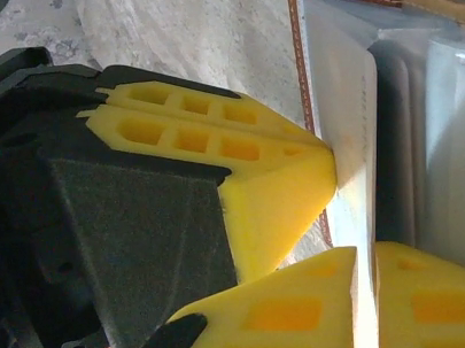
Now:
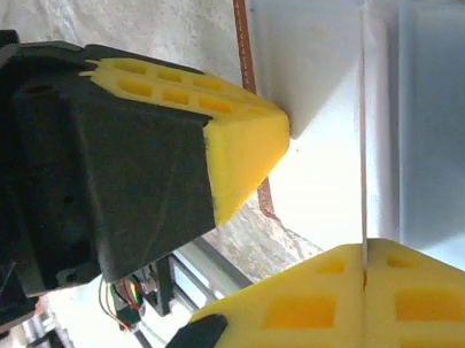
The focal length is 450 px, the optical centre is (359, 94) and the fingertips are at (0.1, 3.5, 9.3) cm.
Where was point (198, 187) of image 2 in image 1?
[216, 256]
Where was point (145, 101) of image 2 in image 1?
[148, 153]
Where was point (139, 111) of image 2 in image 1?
[135, 170]
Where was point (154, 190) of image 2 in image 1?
[164, 259]
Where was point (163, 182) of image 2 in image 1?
[174, 250]
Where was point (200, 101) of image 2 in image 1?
[222, 145]
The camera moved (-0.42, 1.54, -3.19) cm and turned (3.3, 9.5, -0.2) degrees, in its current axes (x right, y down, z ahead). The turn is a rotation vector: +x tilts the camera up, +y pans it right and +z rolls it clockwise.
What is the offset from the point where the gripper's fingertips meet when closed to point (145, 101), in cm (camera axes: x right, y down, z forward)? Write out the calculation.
In image 1: (148, 153)
Lens distortion: small
Corrected for the turn = (148, 153) rotated by (-3.3, -9.5, 0.2) degrees = (45, 186)
Parallax in x = 45 - 145 = -100 px
Pixels from centre = 45 - 359 = -314 px
Depth = (focal length × move right - pixels from centre × move ahead) / parallax = (450 × (-0.42) - (-314) × (-3.19)) / (-100) = (-189 - 1001.66) / (-100) = -1190.66 / (-100) = 11.9 cm
Right of the camera = (x - centre x) × depth / focal length = (145 - 359) × 11.9 / 450 = -5.7 cm
Down from the camera = (y - centre y) × depth / focal length = (101 - 94) × 11.9 / 450 = 0.2 cm
Offset = (right, down, depth) - fingertips = (-5.7, 0.2, 11.9) - (0.1, 3.5, 9.3) = (-5.8, -3.3, 2.6) cm
Between the fingers? no
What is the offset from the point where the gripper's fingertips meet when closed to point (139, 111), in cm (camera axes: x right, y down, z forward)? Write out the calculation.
In image 1: (135, 170)
Lens distortion: small
Corrected for the turn = (135, 170) rotated by (-3.3, -9.5, 0.2) degrees = (28, 206)
Parallax in x = 28 - 139 = -111 px
Pixels from centre = 28 - 359 = -331 px
Depth = (focal length × move right - pixels from centre × move ahead) / parallax = (450 × (-0.42) - (-331) × (-3.19)) / (-111) = (-189 - 1055.89) / (-111) = -1244.89 / (-111) = 11.2 cm
Right of the camera = (x - centre x) × depth / focal length = (139 - 359) × 11.2 / 450 = -5.5 cm
Down from the camera = (y - centre y) × depth / focal length = (111 - 94) × 11.2 / 450 = 0.4 cm
Offset = (right, down, depth) - fingertips = (-5.5, 0.4, 11.2) - (0.1, 3.5, 9.3) = (-5.6, -3.1, 1.9) cm
Between the fingers? no
